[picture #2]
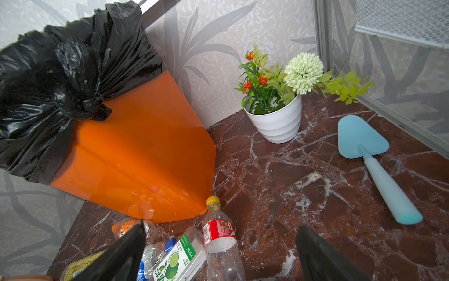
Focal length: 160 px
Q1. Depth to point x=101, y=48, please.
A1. about 0.204 m

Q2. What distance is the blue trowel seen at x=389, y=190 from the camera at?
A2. about 0.233 m

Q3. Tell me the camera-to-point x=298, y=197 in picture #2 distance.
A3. about 0.311 m

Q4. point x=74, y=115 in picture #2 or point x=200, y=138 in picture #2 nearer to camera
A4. point x=74, y=115 in picture #2

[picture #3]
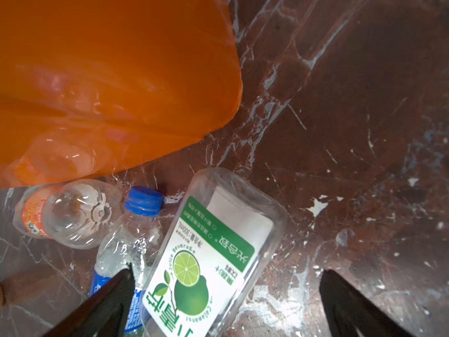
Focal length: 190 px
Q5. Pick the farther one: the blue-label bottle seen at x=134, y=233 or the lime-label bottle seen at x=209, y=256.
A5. the blue-label bottle

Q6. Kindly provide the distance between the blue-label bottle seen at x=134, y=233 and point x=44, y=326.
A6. about 0.328 m

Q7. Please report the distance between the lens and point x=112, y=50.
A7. about 0.058 m

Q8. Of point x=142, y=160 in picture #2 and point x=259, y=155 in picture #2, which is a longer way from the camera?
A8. point x=259, y=155 in picture #2

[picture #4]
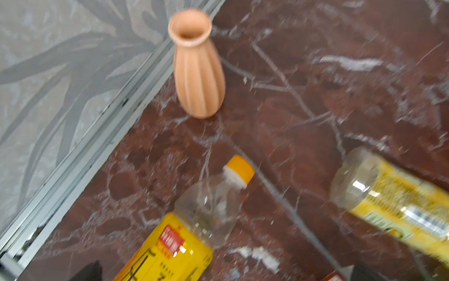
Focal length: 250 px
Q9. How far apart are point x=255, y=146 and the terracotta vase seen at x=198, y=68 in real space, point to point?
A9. about 0.123 m

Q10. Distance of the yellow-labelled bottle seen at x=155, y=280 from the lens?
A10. about 0.217 m

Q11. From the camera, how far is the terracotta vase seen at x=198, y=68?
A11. about 0.247 m

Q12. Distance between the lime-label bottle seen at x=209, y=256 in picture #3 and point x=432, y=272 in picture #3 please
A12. about 0.125 m

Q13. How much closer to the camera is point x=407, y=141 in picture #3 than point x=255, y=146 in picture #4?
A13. 0.212 m

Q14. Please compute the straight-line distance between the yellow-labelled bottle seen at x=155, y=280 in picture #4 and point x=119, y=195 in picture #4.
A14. about 0.119 m

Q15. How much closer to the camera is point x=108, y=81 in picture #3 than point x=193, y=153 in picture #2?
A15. 0.318 m

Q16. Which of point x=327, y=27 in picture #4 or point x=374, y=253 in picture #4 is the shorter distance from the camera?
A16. point x=374, y=253 in picture #4

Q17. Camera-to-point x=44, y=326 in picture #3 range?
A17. about 0.310 m

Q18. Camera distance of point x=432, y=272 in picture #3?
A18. about 0.104 m

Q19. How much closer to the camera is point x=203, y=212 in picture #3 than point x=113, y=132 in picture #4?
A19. 0.226 m

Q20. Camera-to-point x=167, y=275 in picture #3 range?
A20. about 0.134 m

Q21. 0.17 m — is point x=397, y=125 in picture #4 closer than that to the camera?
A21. nope

